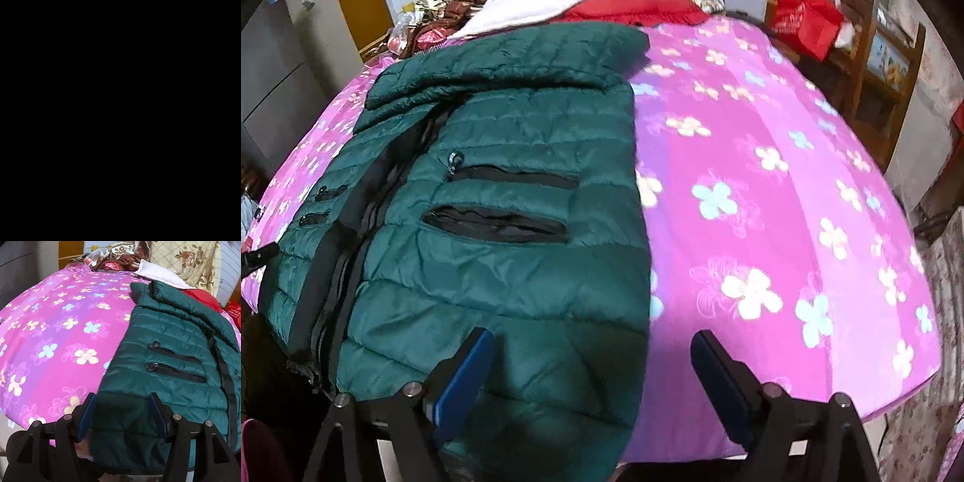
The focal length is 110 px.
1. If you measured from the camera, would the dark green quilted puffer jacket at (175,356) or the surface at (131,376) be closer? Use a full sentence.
From the camera's viewpoint, the closer of the dark green quilted puffer jacket at (175,356) and the surface at (131,376) is the surface at (131,376).
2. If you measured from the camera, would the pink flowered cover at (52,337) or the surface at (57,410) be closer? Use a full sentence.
From the camera's viewpoint, the closer of the pink flowered cover at (52,337) and the surface at (57,410) is the surface at (57,410).
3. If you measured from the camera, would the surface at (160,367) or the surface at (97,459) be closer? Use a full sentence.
From the camera's viewpoint, the closer of the surface at (160,367) and the surface at (97,459) is the surface at (97,459).
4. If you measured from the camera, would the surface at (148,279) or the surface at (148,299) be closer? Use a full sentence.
From the camera's viewpoint, the closer of the surface at (148,279) and the surface at (148,299) is the surface at (148,299).
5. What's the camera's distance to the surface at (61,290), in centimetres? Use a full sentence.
The range from the camera to the surface at (61,290) is 36 centimeters.
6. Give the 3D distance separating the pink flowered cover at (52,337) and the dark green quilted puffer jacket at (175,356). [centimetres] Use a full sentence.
The Euclidean distance from the pink flowered cover at (52,337) to the dark green quilted puffer jacket at (175,356) measures 25 centimeters.
